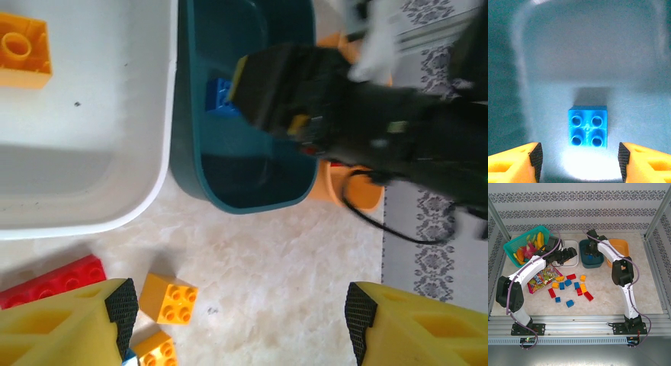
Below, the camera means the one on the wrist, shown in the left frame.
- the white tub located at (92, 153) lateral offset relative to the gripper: 12 cm left
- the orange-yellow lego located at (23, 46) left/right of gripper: left
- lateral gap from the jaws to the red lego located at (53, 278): 13 cm left
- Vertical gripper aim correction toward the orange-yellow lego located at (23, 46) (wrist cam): up
